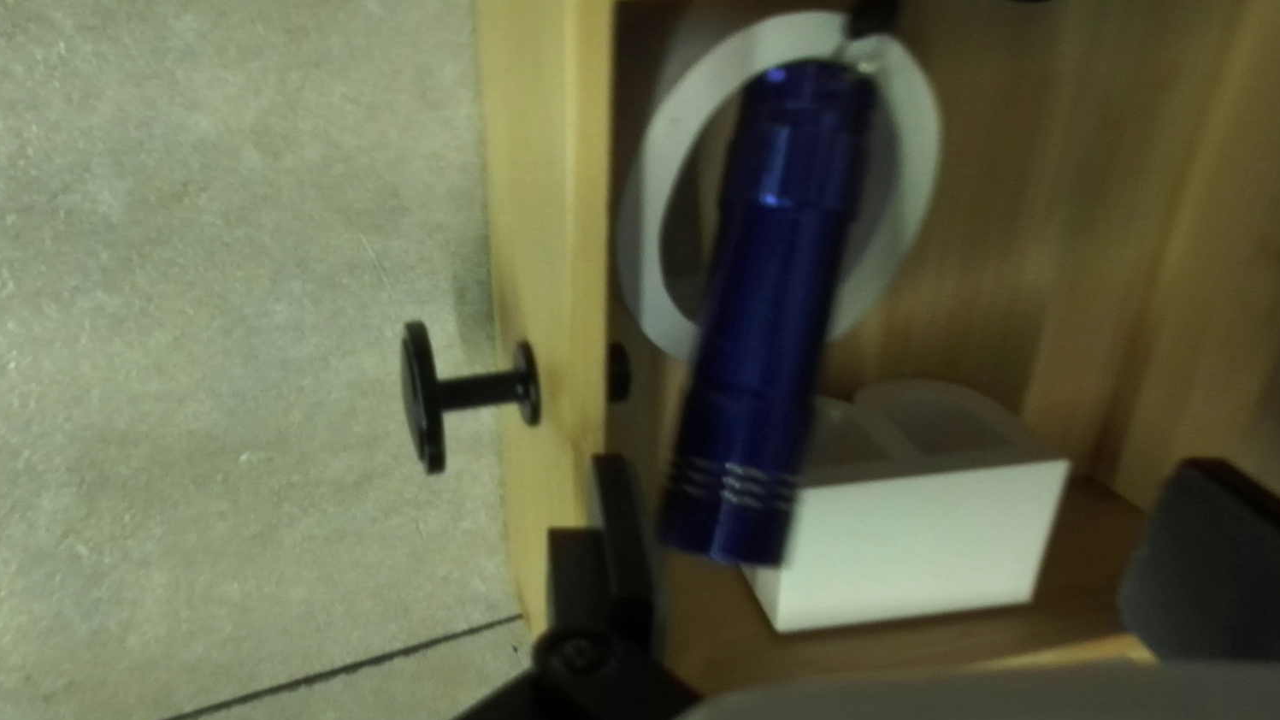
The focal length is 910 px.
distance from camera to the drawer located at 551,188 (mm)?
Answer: 142
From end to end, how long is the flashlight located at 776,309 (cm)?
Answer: 8.6
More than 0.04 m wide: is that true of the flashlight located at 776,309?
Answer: no
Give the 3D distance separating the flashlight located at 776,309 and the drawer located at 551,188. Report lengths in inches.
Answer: 1.8
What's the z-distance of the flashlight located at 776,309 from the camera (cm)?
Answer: 15.6
